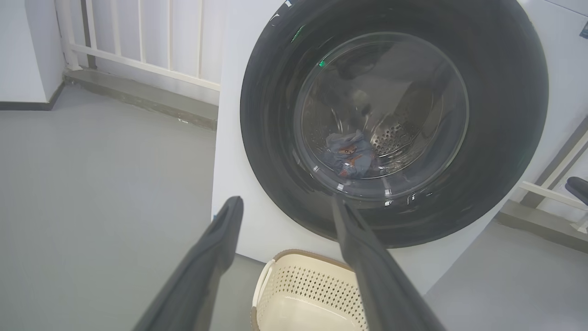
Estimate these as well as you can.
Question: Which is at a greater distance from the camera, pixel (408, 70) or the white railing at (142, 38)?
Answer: the white railing at (142, 38)

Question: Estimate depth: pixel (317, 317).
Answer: around 22.4 inches

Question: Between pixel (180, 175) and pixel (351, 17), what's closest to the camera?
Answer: pixel (351, 17)

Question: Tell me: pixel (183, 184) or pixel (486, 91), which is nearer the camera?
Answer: pixel (486, 91)

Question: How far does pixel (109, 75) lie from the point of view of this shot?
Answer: around 55.3 inches

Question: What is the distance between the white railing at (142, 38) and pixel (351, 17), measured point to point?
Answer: around 53.1 inches

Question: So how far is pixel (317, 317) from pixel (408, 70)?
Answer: around 23.2 inches

